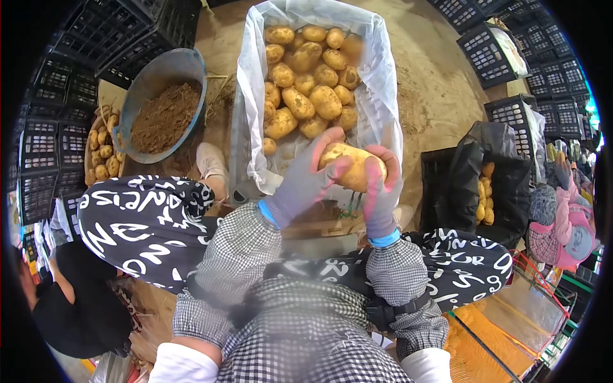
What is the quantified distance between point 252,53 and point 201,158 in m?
0.382

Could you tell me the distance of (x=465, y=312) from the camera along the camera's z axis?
402 mm

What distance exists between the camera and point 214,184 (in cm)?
50.0

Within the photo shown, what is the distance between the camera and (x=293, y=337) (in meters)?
0.226

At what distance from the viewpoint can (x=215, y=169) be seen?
1.780 ft

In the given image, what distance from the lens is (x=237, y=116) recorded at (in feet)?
1.123

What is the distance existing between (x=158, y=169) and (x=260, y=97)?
0.544 m

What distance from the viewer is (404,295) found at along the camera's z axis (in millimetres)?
275

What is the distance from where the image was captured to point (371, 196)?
29.0 cm

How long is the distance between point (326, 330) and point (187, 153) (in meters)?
0.699

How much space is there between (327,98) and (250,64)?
0.232 meters

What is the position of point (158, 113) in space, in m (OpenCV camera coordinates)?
(-0.545, -0.295, 0.503)

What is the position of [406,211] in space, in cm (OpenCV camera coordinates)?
(34.7, 5.8, 65.0)

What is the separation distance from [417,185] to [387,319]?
0.554 metres

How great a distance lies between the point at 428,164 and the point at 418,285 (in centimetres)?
53.1

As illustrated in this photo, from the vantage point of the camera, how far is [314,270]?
1.189 ft

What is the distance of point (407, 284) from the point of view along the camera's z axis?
273 millimetres

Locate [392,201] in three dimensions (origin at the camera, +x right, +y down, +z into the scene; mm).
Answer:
(132, 10, 299)
